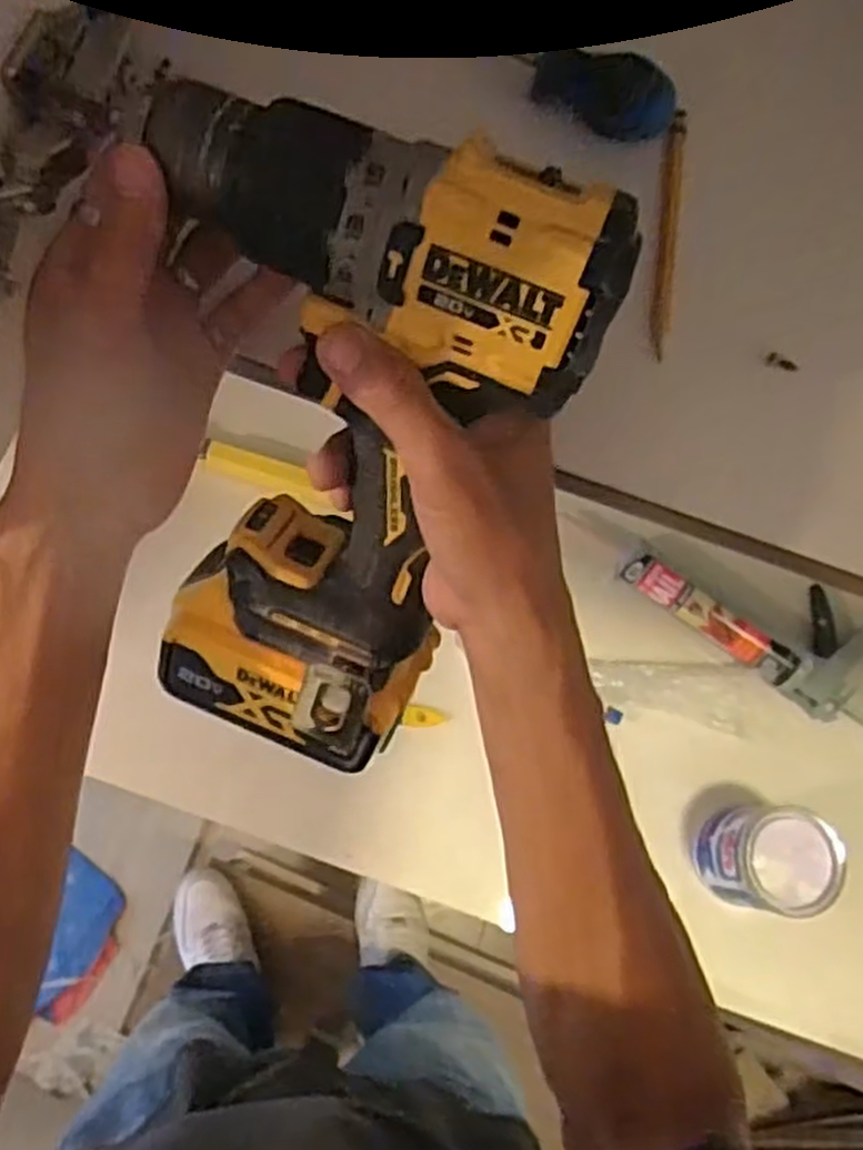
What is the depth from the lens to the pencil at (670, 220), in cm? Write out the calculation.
Edges: (676, 110), (656, 361)
True span parallel to the image plane: about 11.9 cm
Span in the image = sqrt((676 - 656)^2 + (361 - 110)^2) = 252 px
Focal length: about 880 px
Distance = focal length * true span / span in the image = 880 * 11.9 / 252 = 41.6 cm
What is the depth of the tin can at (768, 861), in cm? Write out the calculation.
Edges: (690, 856), (846, 856)
True span parallel to the image plane: about 16.1 cm
Span in the image = 846 - 690 = 156 px
Distance = focal length * true span / span in the image = 880 * 16.1 / 156 = 90.8 cm
